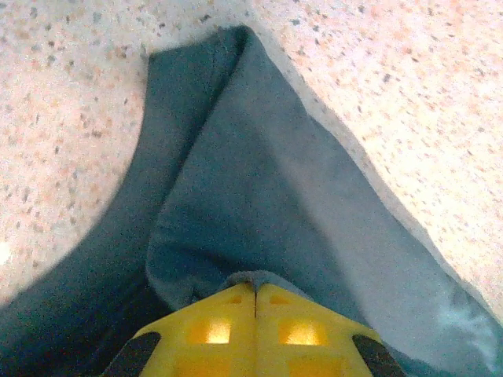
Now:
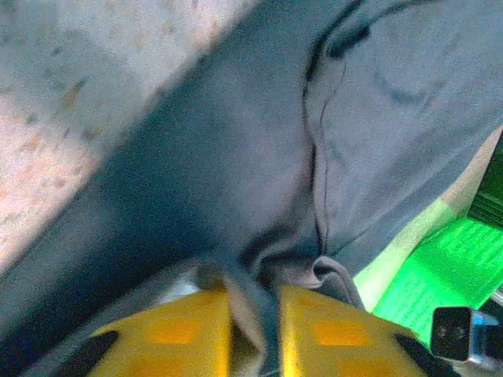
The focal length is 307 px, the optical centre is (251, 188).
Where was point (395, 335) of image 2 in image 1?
on the gripper
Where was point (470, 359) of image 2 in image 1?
out of view
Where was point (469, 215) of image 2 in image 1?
out of view
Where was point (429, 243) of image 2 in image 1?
out of view
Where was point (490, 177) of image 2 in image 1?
out of view
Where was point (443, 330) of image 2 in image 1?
out of view
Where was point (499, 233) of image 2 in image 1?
out of view
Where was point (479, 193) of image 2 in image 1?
out of view
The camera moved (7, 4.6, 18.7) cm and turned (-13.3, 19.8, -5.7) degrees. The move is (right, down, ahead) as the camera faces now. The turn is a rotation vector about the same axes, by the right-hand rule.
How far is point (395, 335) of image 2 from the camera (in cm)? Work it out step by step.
Same point in image 1: it moves with the camera, so can't triangulate
Depth ~ 6.2 cm
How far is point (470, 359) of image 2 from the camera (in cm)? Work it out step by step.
Same point in image 1: out of view, so can't triangulate
Depth ~ 21.5 cm
